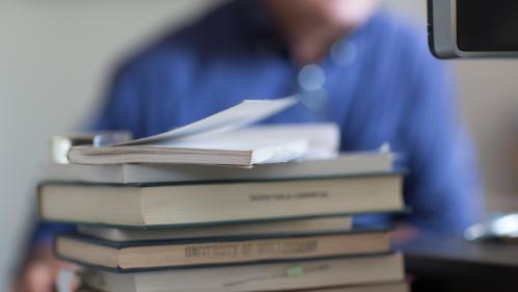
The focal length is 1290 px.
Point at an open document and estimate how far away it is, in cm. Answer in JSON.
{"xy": [224, 140], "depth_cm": 93.7}
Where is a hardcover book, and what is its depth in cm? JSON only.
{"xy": [219, 202], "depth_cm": 86.5}
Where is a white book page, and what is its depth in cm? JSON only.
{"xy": [224, 121], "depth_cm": 88.9}
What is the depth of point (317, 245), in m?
0.894
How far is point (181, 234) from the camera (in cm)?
86.4
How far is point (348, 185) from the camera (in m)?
0.918
